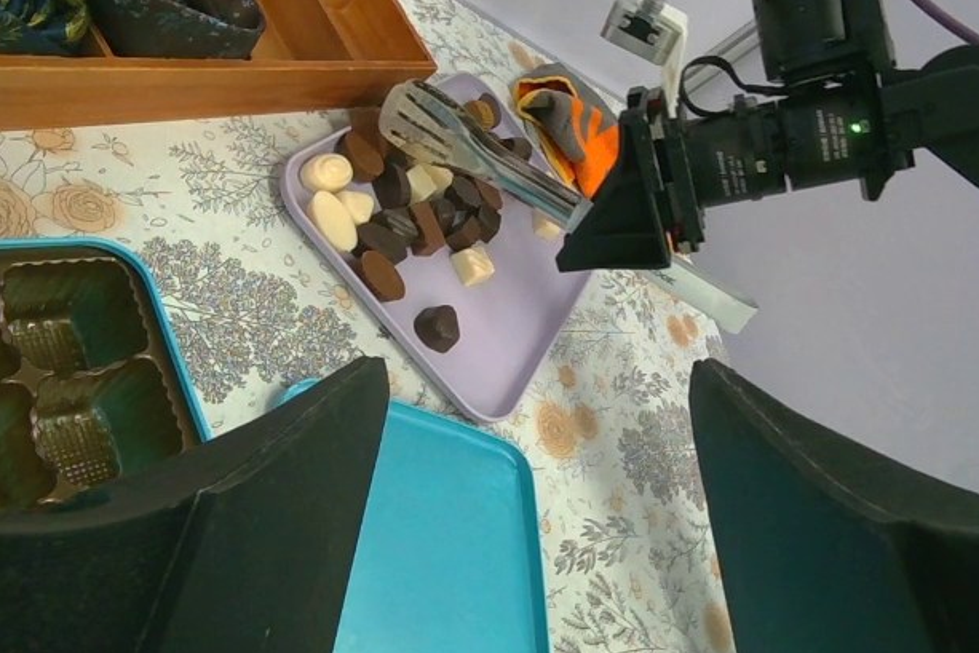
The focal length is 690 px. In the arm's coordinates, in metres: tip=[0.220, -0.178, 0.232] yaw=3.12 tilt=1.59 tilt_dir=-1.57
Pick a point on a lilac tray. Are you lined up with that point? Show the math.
Lilac tray: pixel (515, 307)
Going straight down, the gripper lands at: (128, 598)
Error right in the image ≈ 0.192 m
Error up in the image ≈ 0.264 m
Image right, in the arm's axes = (cos(yaw), sin(yaw)) = (cos(3.12), sin(3.12)) = (-1.000, 0.022)
Image up, in the arm's axes = (-sin(yaw), cos(yaw)) = (-0.022, -1.000)
Move = error right × image right + error up × image up = 0.192 × (-1.000, 0.022) + 0.264 × (-0.022, -1.000) = (-0.198, -0.260) m
Goal = tip + move = (0.220, -0.178) + (-0.198, -0.260) = (0.022, -0.438) m
Distance to move = √((-0.198)² + (-0.260)²) = 0.327 m
Lined up (within 0.02 m)? 0.327 ≥ 0.02, so no
